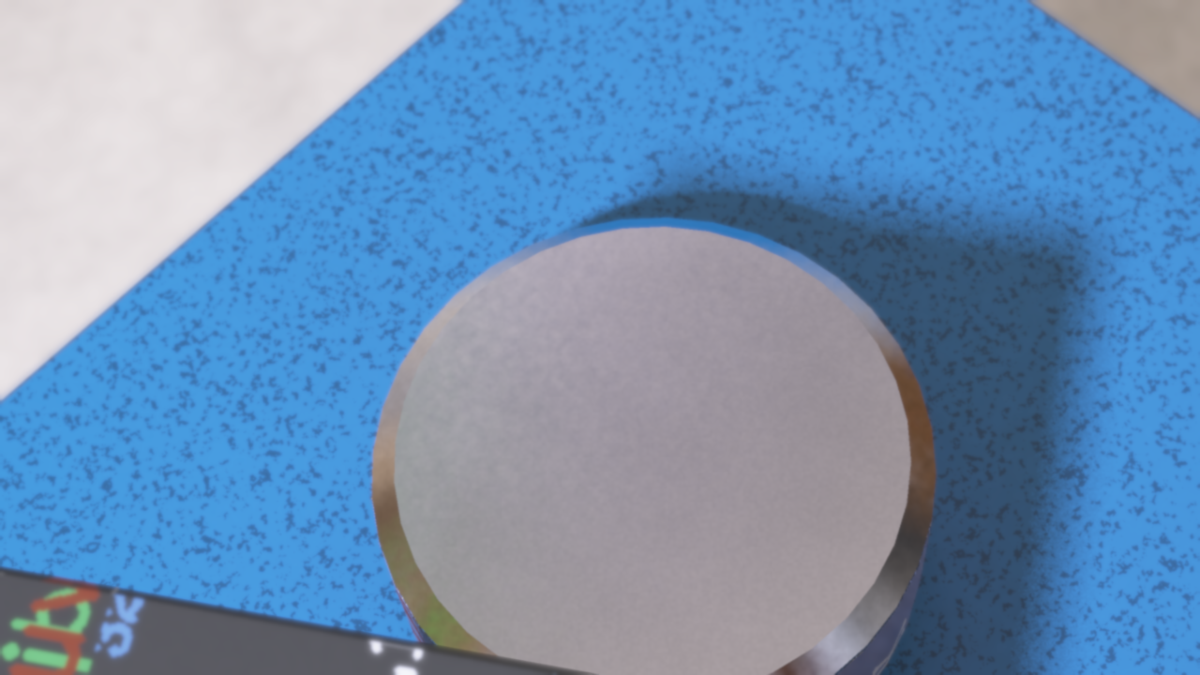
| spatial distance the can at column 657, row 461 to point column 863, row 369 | 3.4 cm |
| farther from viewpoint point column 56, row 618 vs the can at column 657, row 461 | The can at column 657, row 461 |
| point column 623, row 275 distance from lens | 34.0 cm |
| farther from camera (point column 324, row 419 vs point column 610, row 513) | Point column 324, row 419 |
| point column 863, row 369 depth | 33.0 cm |
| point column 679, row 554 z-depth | 31.8 cm |
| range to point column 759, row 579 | 31.6 cm |
